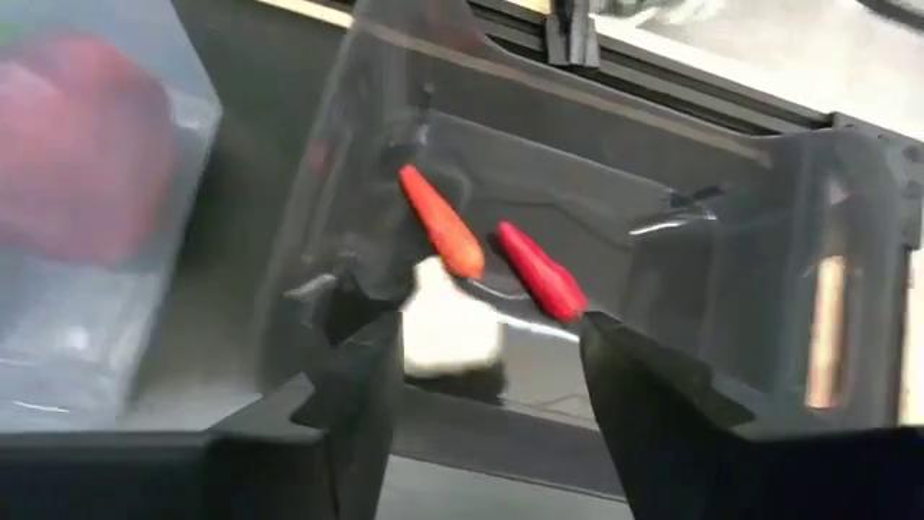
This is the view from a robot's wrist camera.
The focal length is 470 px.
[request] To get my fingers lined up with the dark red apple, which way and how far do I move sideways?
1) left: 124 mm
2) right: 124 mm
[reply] 1
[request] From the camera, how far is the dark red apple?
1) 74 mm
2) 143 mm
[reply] 2
